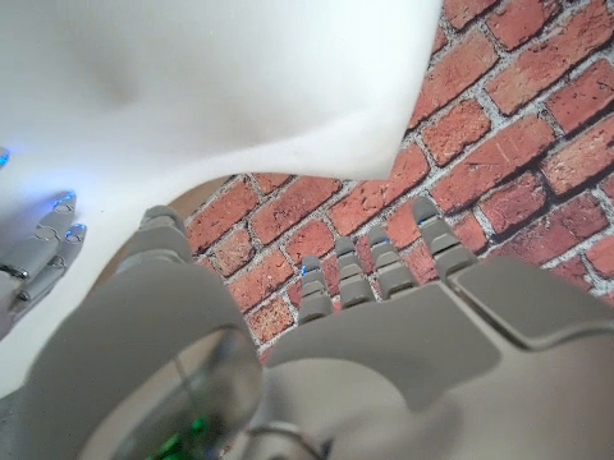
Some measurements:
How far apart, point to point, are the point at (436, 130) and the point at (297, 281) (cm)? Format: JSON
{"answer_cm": 33.1}
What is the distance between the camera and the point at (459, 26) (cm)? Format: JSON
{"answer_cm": 42.9}
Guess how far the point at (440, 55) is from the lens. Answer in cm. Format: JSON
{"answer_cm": 43.9}
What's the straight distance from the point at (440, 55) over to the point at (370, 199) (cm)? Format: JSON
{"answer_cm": 22.7}
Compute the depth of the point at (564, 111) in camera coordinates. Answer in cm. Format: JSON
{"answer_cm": 40.4}
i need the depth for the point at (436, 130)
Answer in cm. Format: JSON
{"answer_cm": 44.8}
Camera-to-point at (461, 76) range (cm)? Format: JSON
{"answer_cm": 43.4}
